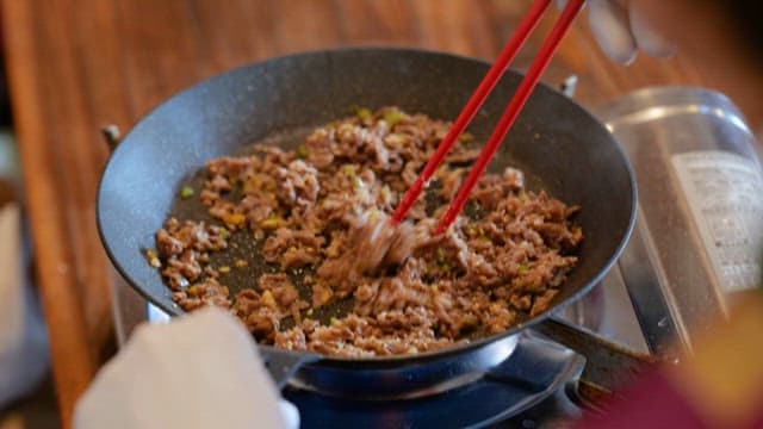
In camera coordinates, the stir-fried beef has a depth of 30.7 inches.
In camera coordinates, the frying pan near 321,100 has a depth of 35.4 inches.
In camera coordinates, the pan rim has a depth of 26.3 inches.
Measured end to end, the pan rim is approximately 9.5 inches.
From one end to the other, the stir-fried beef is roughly 8.9 inches.
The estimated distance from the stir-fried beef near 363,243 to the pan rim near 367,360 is 4.8 inches.
